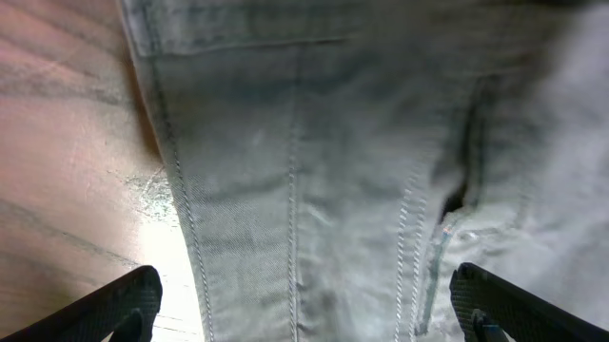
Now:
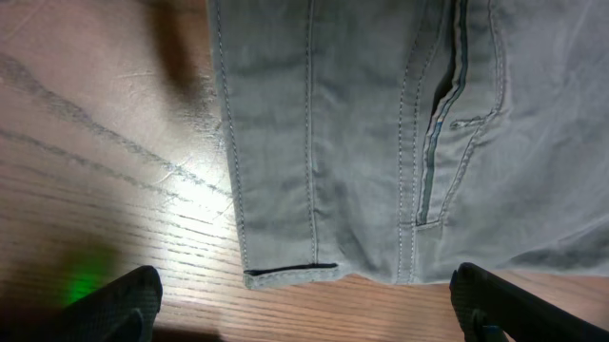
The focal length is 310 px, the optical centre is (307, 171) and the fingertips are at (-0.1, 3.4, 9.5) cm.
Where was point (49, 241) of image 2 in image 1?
out of view
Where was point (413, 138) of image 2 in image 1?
[415, 247]
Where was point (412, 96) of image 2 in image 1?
[416, 204]
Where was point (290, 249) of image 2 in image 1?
out of view
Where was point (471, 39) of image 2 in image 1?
[490, 157]
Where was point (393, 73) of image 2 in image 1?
[395, 184]
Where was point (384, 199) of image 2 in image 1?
[380, 311]
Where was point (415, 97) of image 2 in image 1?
[419, 205]
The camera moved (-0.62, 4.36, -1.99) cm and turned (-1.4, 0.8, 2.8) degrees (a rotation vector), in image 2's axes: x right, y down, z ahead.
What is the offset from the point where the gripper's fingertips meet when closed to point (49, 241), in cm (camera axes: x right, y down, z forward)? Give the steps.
Match in image 1: out of view, so can't triangulate
Estimated depth ≈ 15.2 cm
Right of the camera ≈ -12.8 cm
Down from the camera ≈ 3.5 cm
Offset = (right, down, depth) − fingertips = (-12.8, 3.5, 15.2) − (-0.1, 3.4, 9.5) = (-12.7, 0.1, 5.7) cm
Is that point where the fingertips would close? no
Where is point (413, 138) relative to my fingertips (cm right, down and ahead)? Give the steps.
Match in image 1: (415, 247)
Lens distortion: small
With the camera's turn undone = (415, 247) rotated by (1.4, -0.8, -2.8) degrees = (413, 233)
Disparity in y = 233 − 138 = 95 px
Pixels from centre = 233 − 171 = 62 px
Depth = (focal length × move down − pixels from centre × move ahead) ÷ disparity = (310 × 4.36 − 62 × (-1.99)) ÷ 95 = (1351.6 − (-123.38)) ÷ 95 = 1474.98 ÷ 95 = 15.5 cm
Right of the camera = (x − centre x) × depth ÷ focal length = (413 − 307) × 15.5 ÷ 310 = 5.3 cm
Down from the camera = (y − centre y) × depth ÷ focal length = (138 − 171) × 15.5 ÷ 310 = -1.6 cm
Offset = (right, down, depth) − fingertips = (5.3, -1.6, 15.5) − (-0.1, 3.4, 9.5) = (5.4, -5.0, 6.0) cm
Is that point where the fingertips would close? no
